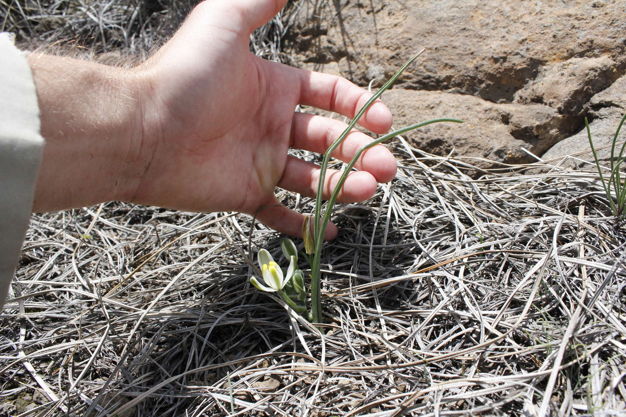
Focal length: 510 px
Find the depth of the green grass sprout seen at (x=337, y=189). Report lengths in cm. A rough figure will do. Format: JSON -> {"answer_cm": 27}
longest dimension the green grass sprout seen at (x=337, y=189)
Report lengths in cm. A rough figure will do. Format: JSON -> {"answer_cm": 16}
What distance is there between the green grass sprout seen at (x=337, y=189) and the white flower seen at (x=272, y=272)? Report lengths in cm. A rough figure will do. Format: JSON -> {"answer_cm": 6}
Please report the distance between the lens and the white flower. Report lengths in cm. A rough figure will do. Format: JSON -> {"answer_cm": 28}
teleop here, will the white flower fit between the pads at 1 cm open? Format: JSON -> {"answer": false}
